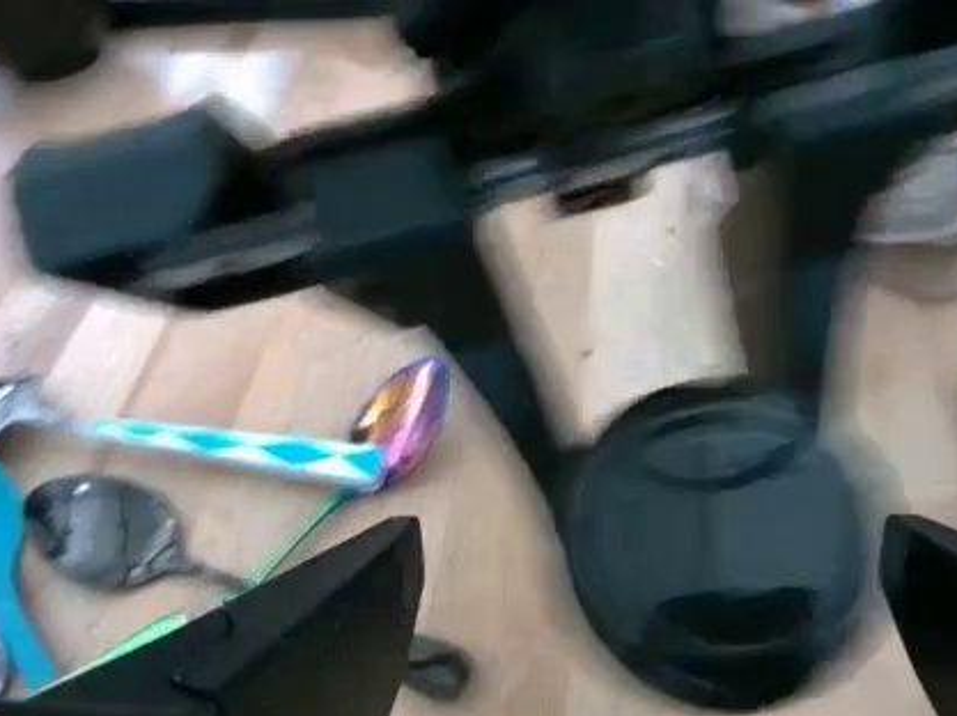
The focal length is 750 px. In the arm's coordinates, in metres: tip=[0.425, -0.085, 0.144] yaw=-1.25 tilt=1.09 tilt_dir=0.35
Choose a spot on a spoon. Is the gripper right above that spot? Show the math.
Spoon: at (5, 402)
Where the gripper would land: (652, 545)
Gap right in the picture ≈ -0.246 m
Gap up in the picture ≈ 0.141 m
Picture right, in the arm's axes = (cos(yaw), sin(yaw)) = (cos(-1.25), sin(-1.25)) = (0.315, -0.949)
Picture up, in the arm's axes = (-sin(yaw), cos(yaw)) = (0.949, 0.315)
Move = gap right · picture right + gap up · picture up = -0.246 · (0.315, -0.949) + 0.141 · (0.949, 0.315) = (0.056, 0.278) m
Goal = tip + move = (0.425, -0.085) + (0.056, 0.278) = (0.481, 0.193) m
Length of the move = √(0.056² + 0.278²) = 0.284 m
Lined up (within 0.02 m)? 0.284 ≥ 0.02, so no
